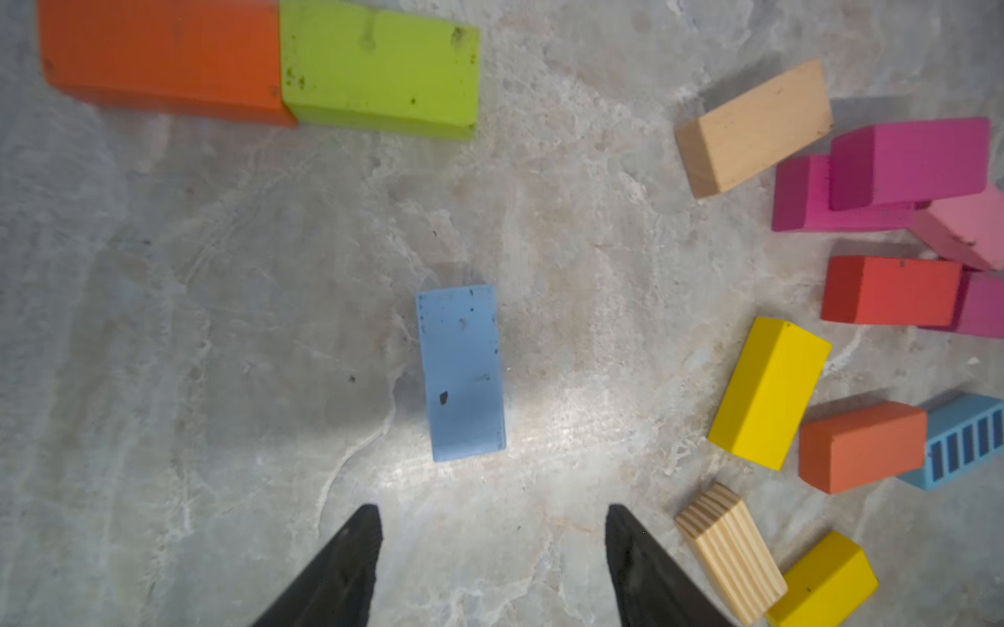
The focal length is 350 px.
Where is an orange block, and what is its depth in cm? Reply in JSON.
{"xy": [163, 53], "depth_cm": 10.2}
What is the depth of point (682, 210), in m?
0.154
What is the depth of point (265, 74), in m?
0.107
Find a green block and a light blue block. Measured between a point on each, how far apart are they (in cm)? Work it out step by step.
Green block: pixel (380, 71), depth ≈ 11.2 cm
Light blue block: pixel (461, 374), depth ≈ 12.8 cm
Offset across the image ≈ 9.6 cm
Depth offset = 12.8 - 11.2 = 1.6 cm
Straight-line distance = √(offset across the image² + depth offset²) = √(9.6² + 1.6²) = 9.7 cm
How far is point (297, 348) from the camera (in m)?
0.131
